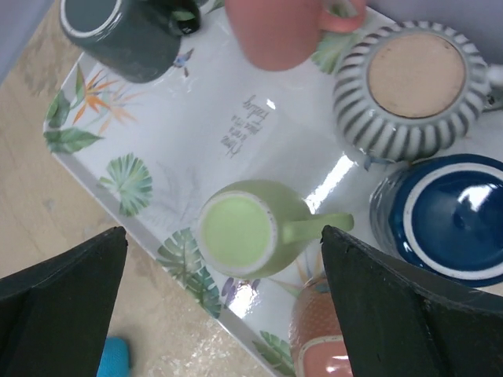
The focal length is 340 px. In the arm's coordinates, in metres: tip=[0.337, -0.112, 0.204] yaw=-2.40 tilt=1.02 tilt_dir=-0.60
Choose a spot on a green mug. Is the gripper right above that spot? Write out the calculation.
Green mug: pixel (258, 225)
Going straight down, the gripper lands at: (263, 252)
Gap right in the image ≈ -0.002 m
Gap up in the image ≈ 0.017 m
Image right, in the arm's axes = (cos(yaw), sin(yaw)) = (cos(-2.40), sin(-2.40)) = (-0.737, -0.675)
Image up, in the arm's axes = (-sin(yaw), cos(yaw)) = (0.675, -0.737)
Move = gap right × image right + gap up × image up = -0.002 × (-0.737, -0.675) + 0.017 × (0.675, -0.737) = (0.013, -0.011) m
New position = tip + move = (0.337, -0.112) + (0.013, -0.011) = (0.350, -0.123) m
Length of the move = √(0.013² + (-0.011)²) = 0.017 m
Lined up (within 0.02 m)? 0.017 < 0.02, so yes
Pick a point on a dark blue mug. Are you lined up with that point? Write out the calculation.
Dark blue mug: pixel (457, 212)
Going straight down, the gripper lands at: (263, 252)
Gap right in the image ≈ 0.115 m
Gap up in the image ≈ 0.023 m
Image right, in the arm's axes = (cos(yaw), sin(yaw)) = (cos(-2.40), sin(-2.40)) = (-0.737, -0.675)
Image up, in the arm's axes = (-sin(yaw), cos(yaw)) = (0.675, -0.737)
Move = gap right × image right + gap up × image up = 0.115 × (-0.737, -0.675) + 0.023 × (0.675, -0.737) = (-0.069, -0.095) m
New position = tip + move = (0.337, -0.112) + (-0.069, -0.095) = (0.268, -0.207) m
Length of the move = √((-0.069)² + (-0.095)²) = 0.117 m
Lined up (within 0.02 m)? 0.117 ≥ 0.02, so no
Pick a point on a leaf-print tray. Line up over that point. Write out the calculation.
Leaf-print tray: pixel (155, 141)
Going straight down, the gripper lands at: (263, 252)
Gap right in the image ≈ -0.139 m
Gap up in the image ≈ 0.118 m
Image right, in the arm's axes = (cos(yaw), sin(yaw)) = (cos(-2.40), sin(-2.40)) = (-0.737, -0.675)
Image up, in the arm's axes = (-sin(yaw), cos(yaw)) = (0.675, -0.737)
Move = gap right × image right + gap up × image up = -0.139 × (-0.737, -0.675) + 0.118 × (0.675, -0.737) = (0.182, 0.007) m
New position = tip + move = (0.337, -0.112) + (0.182, 0.007) = (0.519, -0.105) m
Length of the move = √(0.182² + 0.007²) = 0.182 m
Lined up already (within 0.02 m)? 0.182 ≥ 0.02, so no
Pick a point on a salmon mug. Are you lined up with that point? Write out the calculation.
Salmon mug: pixel (277, 25)
Going straight down, the gripper lands at: (263, 252)
Gap right in the image ≈ 0.010 m
Gap up in the image ≈ 0.174 m
Image right, in the arm's axes = (cos(yaw), sin(yaw)) = (cos(-2.40), sin(-2.40)) = (-0.737, -0.675)
Image up, in the arm's axes = (-sin(yaw), cos(yaw)) = (0.675, -0.737)
Move = gap right × image right + gap up × image up = 0.010 × (-0.737, -0.675) + 0.174 × (0.675, -0.737) = (0.110, -0.135) m
New position = tip + move = (0.337, -0.112) + (0.110, -0.135) = (0.447, -0.247) m
Length of the move = √(0.110² + (-0.135)²) = 0.174 m
Lined up (within 0.02 m)? 0.174 ≥ 0.02, so no
